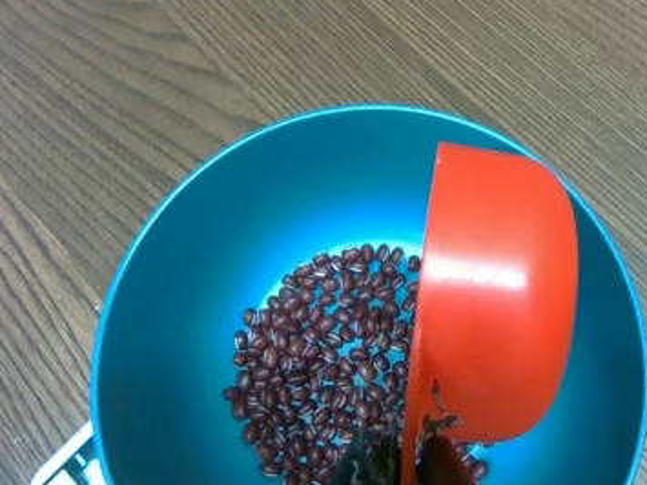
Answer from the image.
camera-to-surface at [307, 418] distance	23 cm.
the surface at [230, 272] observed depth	24 cm.
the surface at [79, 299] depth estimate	30 cm.
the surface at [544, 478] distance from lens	20 cm.
